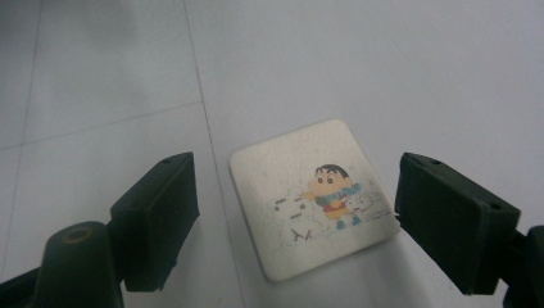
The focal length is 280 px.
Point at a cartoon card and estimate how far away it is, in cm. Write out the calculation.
Pixel: (316, 203)
Edge pixels: (248, 220), (374, 173)
Size in pixels = √((374 − 248)² + (220 − 173)²) = 134 px
Actual size ≈ 5.7 cm
Depth = focal length × actual size ÷ size in pixels = 280 × 5.7 ÷ 134 = 11.9 cm
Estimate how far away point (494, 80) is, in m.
0.144
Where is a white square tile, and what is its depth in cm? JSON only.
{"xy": [16, 91], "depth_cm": 15.1}
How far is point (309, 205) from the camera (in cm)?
11.3
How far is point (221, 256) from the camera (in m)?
0.111
